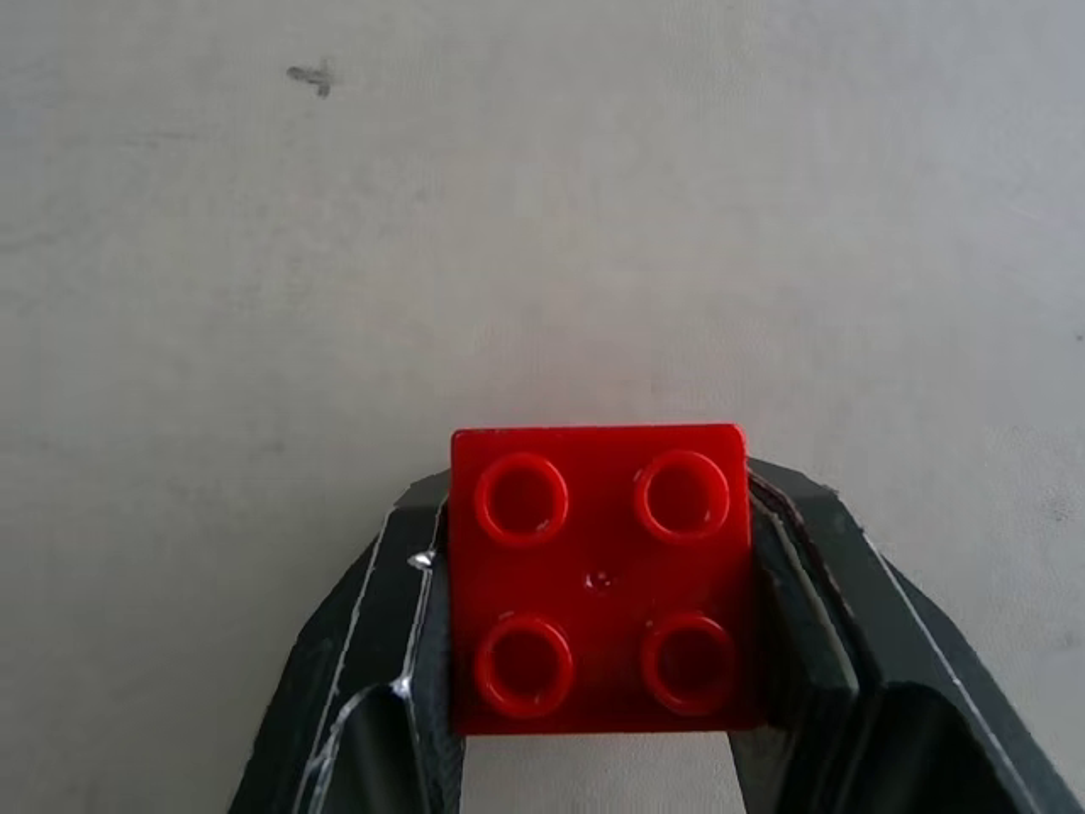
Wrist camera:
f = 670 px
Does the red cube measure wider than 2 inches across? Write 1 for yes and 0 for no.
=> 0
